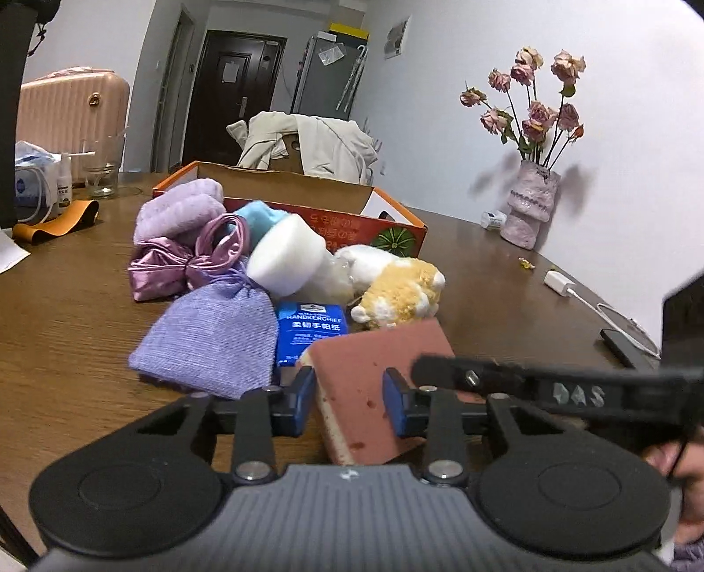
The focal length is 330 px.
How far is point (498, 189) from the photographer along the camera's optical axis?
3.378 feet

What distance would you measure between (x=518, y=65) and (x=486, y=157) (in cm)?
51.4

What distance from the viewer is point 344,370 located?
15.5 centimetres

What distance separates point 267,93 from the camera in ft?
12.80

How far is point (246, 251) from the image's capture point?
10.30 inches

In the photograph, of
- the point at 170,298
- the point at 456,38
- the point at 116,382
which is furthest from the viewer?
the point at 456,38

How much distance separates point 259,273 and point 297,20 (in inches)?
196.41

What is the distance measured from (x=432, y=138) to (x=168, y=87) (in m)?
3.32

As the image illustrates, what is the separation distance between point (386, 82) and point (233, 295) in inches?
96.25

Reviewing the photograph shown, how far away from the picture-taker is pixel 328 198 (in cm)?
56.4

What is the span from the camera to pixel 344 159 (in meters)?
1.21

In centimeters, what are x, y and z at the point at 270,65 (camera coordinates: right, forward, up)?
(-111.6, 368.8, 319.7)

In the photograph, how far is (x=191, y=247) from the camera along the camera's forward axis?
0.920 feet

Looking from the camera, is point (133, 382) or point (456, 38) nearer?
point (133, 382)

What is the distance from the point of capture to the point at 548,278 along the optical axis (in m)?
0.57

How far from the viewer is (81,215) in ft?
1.05

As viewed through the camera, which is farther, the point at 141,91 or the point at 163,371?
the point at 141,91

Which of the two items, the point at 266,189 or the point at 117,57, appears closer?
the point at 266,189

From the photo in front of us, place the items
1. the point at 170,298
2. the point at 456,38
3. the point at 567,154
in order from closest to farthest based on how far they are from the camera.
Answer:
the point at 170,298
the point at 567,154
the point at 456,38

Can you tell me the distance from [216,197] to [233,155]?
4.63 meters

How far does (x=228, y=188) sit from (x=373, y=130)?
2.06m

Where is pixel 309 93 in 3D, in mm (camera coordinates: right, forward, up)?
(-387, 2664, 1891)

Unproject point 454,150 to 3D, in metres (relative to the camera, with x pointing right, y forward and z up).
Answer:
(0.451, 1.290, 0.628)
